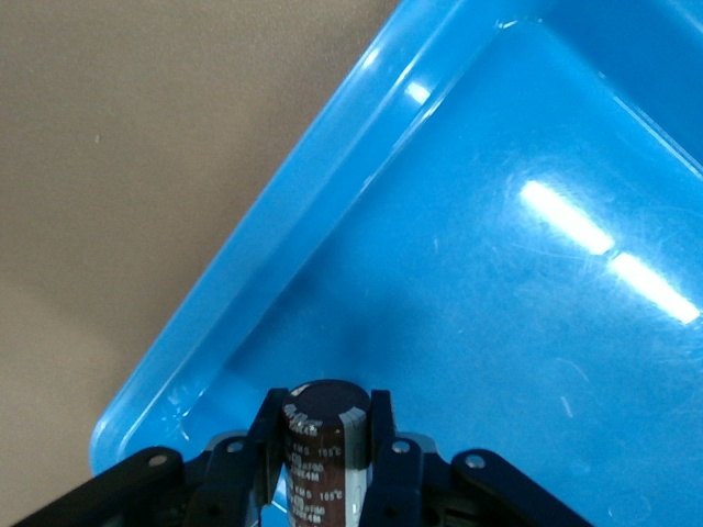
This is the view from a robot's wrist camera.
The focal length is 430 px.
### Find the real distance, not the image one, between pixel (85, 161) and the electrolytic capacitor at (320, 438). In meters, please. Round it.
0.14 meters.

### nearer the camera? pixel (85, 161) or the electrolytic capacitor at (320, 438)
The electrolytic capacitor at (320, 438).

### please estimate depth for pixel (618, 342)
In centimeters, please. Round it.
16 centimeters.

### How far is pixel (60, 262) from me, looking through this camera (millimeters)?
176 millimeters.

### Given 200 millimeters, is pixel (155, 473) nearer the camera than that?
Yes.

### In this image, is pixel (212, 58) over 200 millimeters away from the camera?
No.

